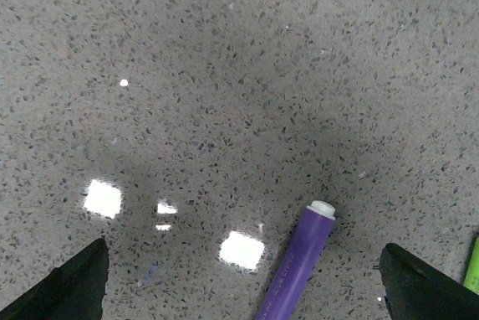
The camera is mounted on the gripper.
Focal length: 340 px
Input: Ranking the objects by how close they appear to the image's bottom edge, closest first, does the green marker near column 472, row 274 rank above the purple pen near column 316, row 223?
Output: Yes
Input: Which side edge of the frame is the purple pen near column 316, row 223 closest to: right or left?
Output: Right
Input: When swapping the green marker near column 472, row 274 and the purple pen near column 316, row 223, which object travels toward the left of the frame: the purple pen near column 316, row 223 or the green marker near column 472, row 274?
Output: The green marker
